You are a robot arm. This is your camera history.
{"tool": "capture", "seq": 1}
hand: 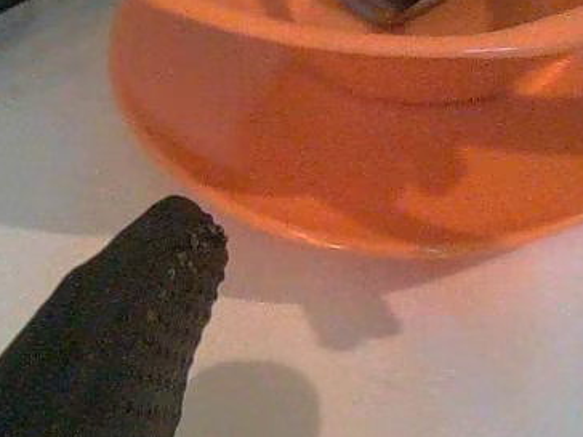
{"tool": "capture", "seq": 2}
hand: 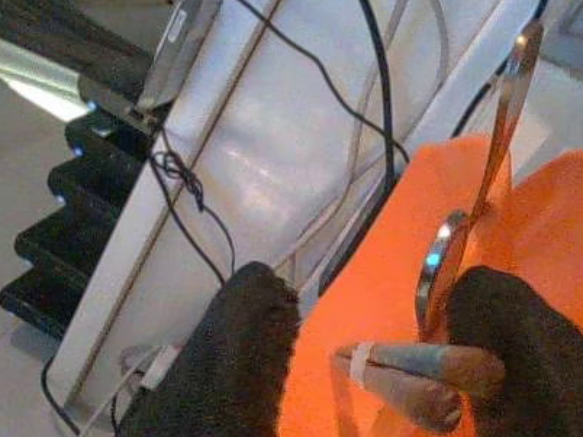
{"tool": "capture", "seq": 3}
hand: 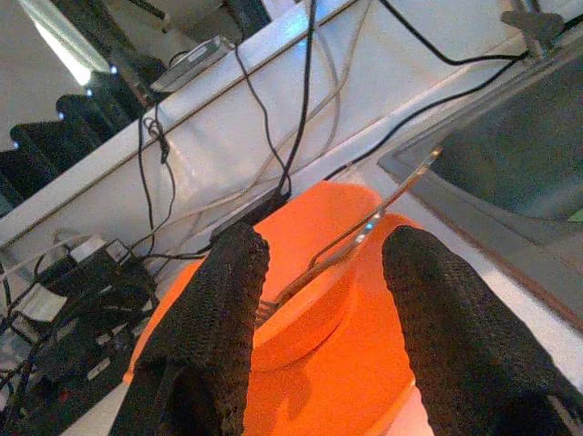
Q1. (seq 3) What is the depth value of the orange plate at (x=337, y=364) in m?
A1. approximately 0.212 metres

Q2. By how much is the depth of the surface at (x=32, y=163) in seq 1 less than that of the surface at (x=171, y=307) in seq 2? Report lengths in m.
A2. 0.453 metres

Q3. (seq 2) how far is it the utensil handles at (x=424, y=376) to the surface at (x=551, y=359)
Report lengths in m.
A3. approximately 0.023 metres

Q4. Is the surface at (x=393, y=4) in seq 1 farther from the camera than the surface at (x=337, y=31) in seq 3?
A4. no

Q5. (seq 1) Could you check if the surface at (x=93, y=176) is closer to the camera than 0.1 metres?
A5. no

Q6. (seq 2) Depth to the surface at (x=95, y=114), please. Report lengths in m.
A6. approximately 0.646 metres

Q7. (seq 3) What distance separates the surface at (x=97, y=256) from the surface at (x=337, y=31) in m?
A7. approximately 0.481 metres

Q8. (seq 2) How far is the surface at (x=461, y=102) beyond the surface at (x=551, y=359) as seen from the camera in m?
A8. approximately 0.432 metres

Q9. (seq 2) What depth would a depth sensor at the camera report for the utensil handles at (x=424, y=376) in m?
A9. approximately 0.089 metres

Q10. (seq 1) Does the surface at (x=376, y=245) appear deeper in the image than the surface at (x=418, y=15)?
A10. no

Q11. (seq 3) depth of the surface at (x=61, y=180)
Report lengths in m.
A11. approximately 0.589 metres

